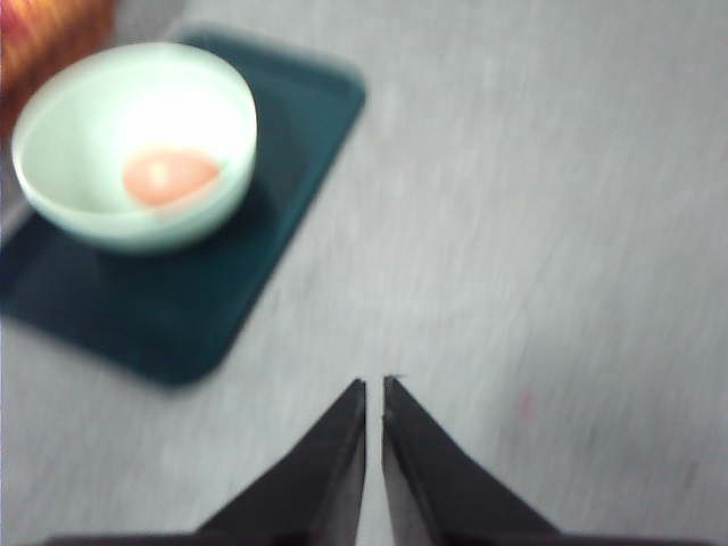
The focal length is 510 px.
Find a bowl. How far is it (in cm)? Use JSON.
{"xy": [68, 183], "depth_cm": 31.1}
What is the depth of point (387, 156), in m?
0.382
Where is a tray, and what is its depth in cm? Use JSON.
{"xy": [170, 307], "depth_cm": 30.9}
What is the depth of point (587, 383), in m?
0.299
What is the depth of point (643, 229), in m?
0.356
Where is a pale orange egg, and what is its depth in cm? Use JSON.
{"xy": [170, 175], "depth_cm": 32.5}
